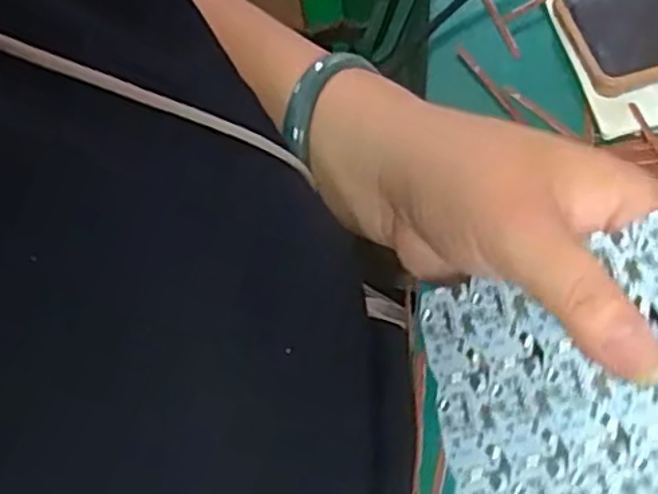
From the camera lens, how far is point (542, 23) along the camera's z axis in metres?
0.451

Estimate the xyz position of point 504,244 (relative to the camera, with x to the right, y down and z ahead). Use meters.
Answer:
(0.051, -0.001, 0.221)

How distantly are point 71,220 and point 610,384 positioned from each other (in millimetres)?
221

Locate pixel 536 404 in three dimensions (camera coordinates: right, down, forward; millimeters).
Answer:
(61, 47, 224)

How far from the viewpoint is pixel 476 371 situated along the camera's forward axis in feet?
0.781

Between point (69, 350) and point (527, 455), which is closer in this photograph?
point (527, 455)

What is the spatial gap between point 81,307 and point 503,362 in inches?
7.31

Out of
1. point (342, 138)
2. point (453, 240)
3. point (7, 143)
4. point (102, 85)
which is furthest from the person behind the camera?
point (7, 143)

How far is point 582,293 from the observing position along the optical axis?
0.679 feet

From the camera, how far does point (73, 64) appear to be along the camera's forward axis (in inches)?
8.19

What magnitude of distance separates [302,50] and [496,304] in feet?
0.452

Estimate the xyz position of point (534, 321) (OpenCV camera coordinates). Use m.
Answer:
(0.063, 0.023, 0.231)

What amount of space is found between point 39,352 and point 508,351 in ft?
0.661

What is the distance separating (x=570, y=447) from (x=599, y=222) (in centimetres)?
6.6

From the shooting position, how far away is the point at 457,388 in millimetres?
240

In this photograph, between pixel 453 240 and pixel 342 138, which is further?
pixel 342 138

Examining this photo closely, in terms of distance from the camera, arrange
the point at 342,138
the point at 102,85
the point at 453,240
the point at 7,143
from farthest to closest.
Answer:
the point at 7,143, the point at 342,138, the point at 453,240, the point at 102,85

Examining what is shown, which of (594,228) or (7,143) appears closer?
(594,228)

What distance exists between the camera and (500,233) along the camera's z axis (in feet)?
0.727

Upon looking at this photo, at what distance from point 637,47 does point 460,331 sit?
0.256 m

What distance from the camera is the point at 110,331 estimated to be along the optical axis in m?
0.340

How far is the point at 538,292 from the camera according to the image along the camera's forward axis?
0.216 m

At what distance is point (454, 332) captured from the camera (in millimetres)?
245
